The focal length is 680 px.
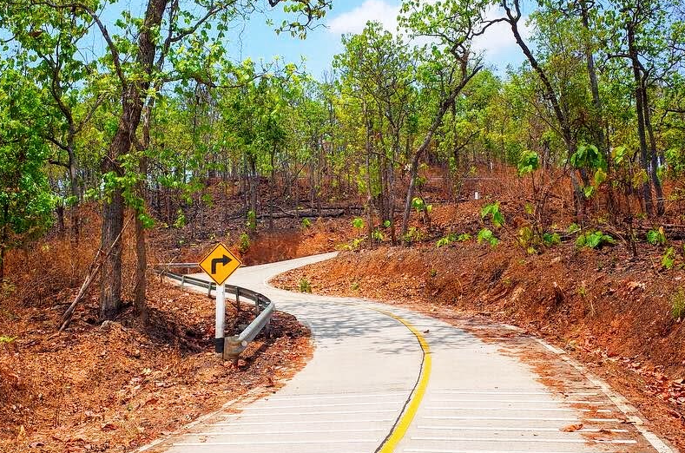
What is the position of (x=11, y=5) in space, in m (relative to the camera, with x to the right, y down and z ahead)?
(-7.73, -5.17, 15.67)

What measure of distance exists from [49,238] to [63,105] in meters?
9.54

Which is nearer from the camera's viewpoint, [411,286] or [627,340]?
[627,340]

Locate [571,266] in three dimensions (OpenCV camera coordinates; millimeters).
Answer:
(6377, 1135, 19412)

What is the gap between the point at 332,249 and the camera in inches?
1914

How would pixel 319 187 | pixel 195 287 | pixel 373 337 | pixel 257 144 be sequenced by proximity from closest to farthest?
pixel 373 337 → pixel 195 287 → pixel 257 144 → pixel 319 187

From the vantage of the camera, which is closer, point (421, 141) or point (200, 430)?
point (200, 430)

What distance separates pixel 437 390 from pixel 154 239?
13943mm

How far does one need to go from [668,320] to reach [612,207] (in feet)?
21.3

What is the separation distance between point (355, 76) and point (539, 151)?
16.5 m

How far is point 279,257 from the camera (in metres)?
49.1

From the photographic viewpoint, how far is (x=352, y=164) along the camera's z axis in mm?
58414

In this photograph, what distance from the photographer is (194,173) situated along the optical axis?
647 inches

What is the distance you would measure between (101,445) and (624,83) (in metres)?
24.1

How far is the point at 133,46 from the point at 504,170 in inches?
828

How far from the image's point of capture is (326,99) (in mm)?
60551

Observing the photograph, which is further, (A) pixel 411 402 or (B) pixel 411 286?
(B) pixel 411 286

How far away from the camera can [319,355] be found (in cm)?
1516

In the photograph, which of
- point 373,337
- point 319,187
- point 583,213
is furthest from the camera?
point 319,187

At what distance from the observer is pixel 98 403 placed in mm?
11731

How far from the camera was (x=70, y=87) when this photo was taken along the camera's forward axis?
18.2 metres

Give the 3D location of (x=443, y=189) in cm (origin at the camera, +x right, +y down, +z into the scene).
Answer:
(907, -332, 6248)

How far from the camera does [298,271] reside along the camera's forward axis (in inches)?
1482
